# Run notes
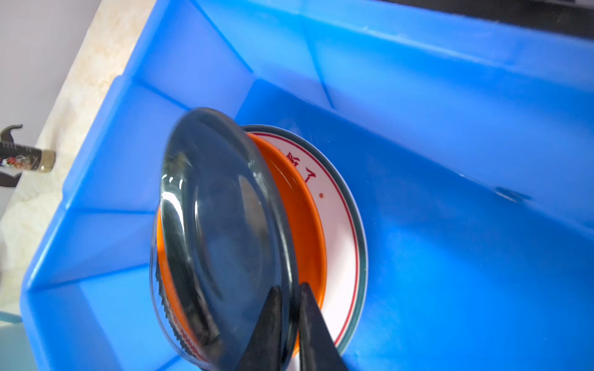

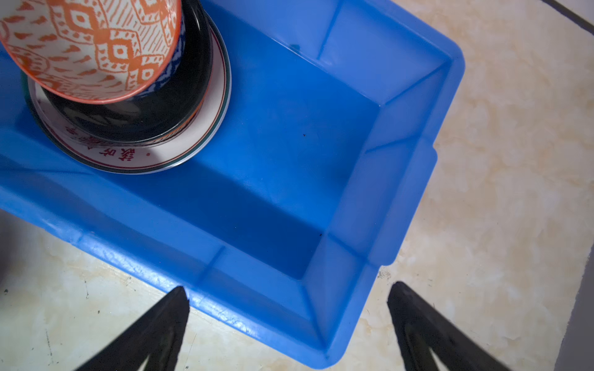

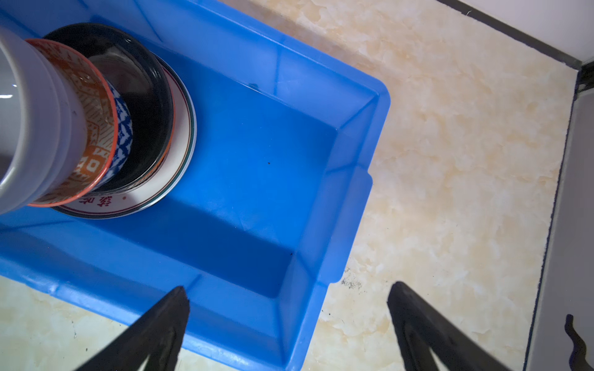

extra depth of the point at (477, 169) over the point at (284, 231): 3.9 centimetres
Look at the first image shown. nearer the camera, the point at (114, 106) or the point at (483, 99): the point at (483, 99)
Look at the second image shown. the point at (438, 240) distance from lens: 25.4 centimetres
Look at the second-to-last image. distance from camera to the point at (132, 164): 20.0 centimetres
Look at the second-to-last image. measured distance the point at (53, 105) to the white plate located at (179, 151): 10.6 centimetres
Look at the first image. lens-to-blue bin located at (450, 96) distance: 8.1 centimetres
